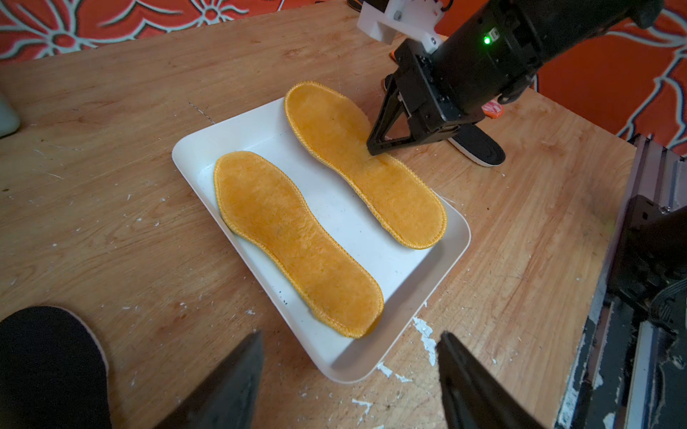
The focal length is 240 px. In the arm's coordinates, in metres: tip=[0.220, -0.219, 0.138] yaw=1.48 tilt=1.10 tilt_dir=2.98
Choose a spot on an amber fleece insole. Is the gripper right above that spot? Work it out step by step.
Amber fleece insole: at (263, 207)
Spot straight below the gripper: (327, 365)
Error right in the image ≈ -0.072 m
Error up in the image ≈ 0.131 m
Image right, in the arm's axes = (cos(yaw), sin(yaw)) = (cos(1.48), sin(1.48)) = (0.091, 0.996)
Image up, in the arm's axes = (-sin(yaw), cos(yaw)) = (-0.996, 0.091)
Move = error right × image right + error up × image up = -0.072 × (0.091, 0.996) + 0.131 × (-0.996, 0.091) = (-0.137, -0.060) m
Target = tip + move = (0.220, -0.219) + (-0.137, -0.060) = (0.083, -0.279) m
Length of the move = √((-0.137)² + (-0.060)²) = 0.150 m
Lined up (within 0.02 m)? 0.150 ≥ 0.02, so no
